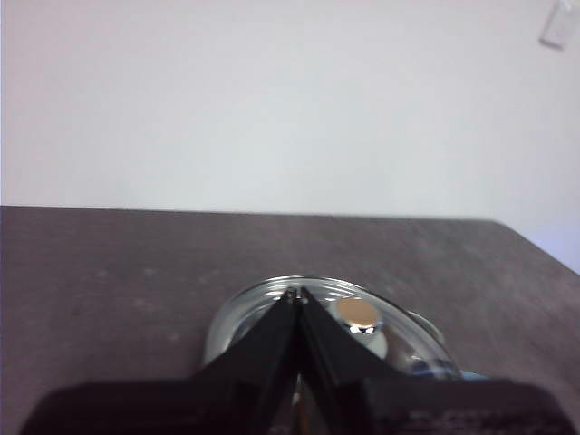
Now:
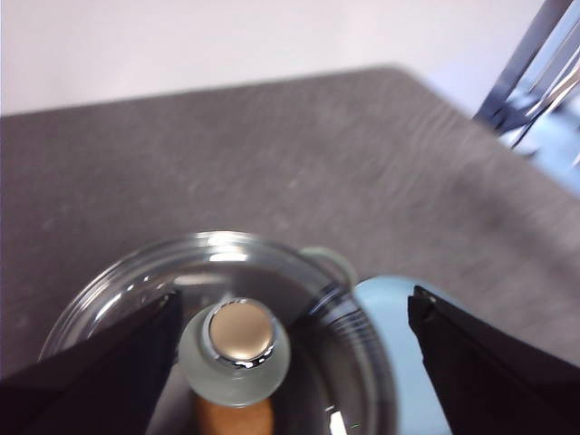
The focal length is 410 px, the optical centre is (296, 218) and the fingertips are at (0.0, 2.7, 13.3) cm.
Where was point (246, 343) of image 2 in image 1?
[361, 320]
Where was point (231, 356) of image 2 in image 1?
[349, 325]
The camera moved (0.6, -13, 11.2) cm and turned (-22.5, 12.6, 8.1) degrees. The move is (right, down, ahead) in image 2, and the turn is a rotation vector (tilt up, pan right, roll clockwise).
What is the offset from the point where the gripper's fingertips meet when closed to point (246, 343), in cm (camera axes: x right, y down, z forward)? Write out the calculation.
Same point in image 1: (361, 320)
Lens distortion: small
Corrected for the turn = (361, 320) rotated by (22.5, -12.6, -8.1) degrees = (271, 153)
Parallax in y = 153 - 343 = -190 px
Pixels from centre = 153 - 218 = -65 px
Depth = (focal length * move down - pixels from centre * move ahead) / parallax = (410 * (-13) - (-65) * 11.2) / (-190) = (-5330 - (-728)) / (-190) = -4602 / (-190) = 24.2 cm
Right of the camera = (x - centre x) * depth / focal length = (246 - 296) * 24.2 / 410 = -3.0 cm
Down from the camera = (y - centre y) * depth / focal length = (343 - 218) * 24.2 / 410 = 7.4 cm
From the fingertips = (right, down, depth) - fingertips = (-3.0, 7.4, 24.2) - (0.0, 2.7, 13.3) = (-3.0, 4.7, 10.9) cm
Between the fingers? no
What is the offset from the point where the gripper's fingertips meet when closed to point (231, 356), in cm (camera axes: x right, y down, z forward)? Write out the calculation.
Same point in image 1: (349, 325)
Lens distortion: small
Corrected for the turn = (349, 325) rotated by (22.5, -12.6, -8.1) degrees = (260, 159)
Parallax in y = 159 - 356 = -197 px
Pixels from centre = 159 - 218 = -59 px
Depth = (focal length * move down - pixels from centre * move ahead) / parallax = (410 * (-13) - (-59) * 11.2) / (-197) = (-5330 - (-660.8)) / (-197) = -4669.2 / (-197) = 23.7 cm
Right of the camera = (x - centre x) * depth / focal length = (231 - 296) * 23.7 / 410 = -3.8 cm
Down from the camera = (y - centre y) * depth / focal length = (356 - 218) * 23.7 / 410 = 8.0 cm
From the fingertips = (right, down, depth) - fingertips = (-3.8, 8.0, 23.7) - (0.0, 2.7, 13.3) = (-3.8, 5.3, 10.4) cm
Between the fingers? no
